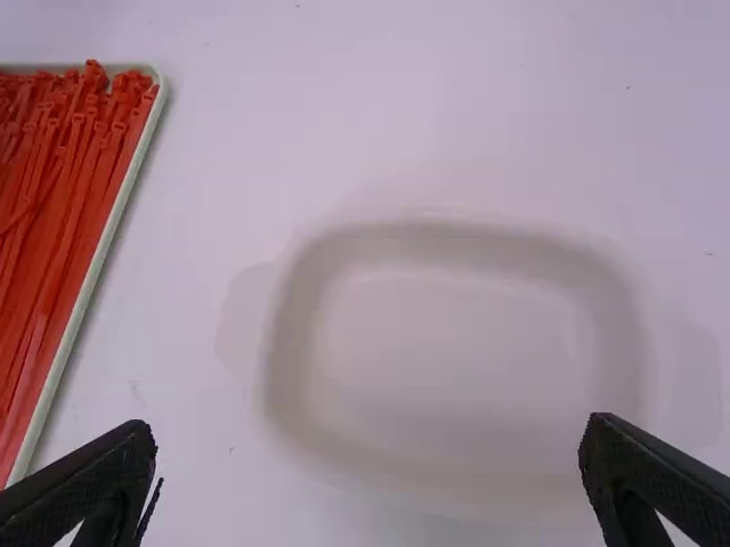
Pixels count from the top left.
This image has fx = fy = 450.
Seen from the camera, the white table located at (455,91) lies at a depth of 32 centimetres.
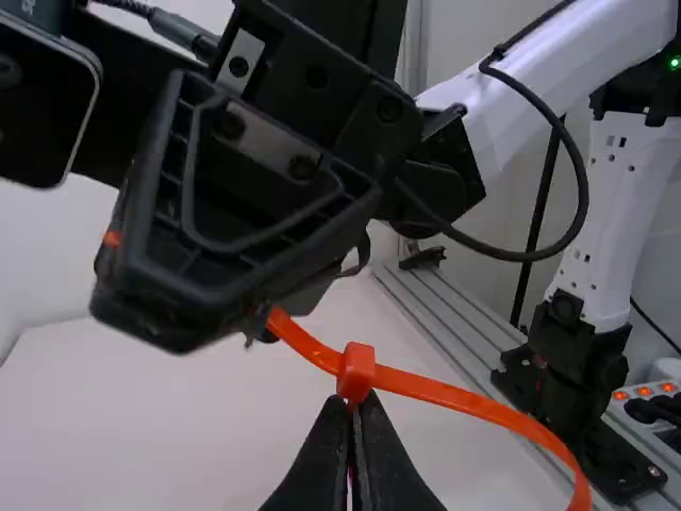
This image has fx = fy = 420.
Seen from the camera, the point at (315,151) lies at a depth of 12 centimetres.
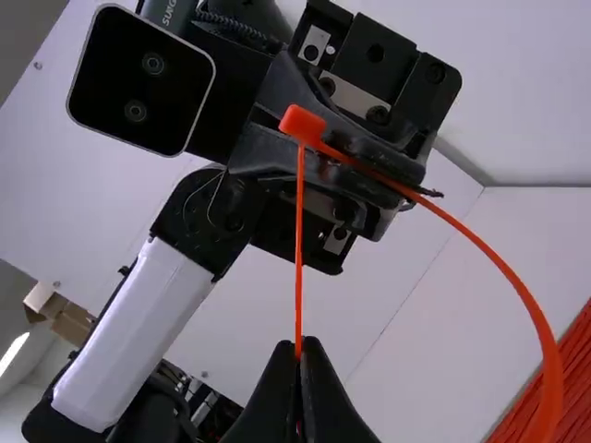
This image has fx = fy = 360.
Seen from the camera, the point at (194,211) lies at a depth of 23 centimetres.
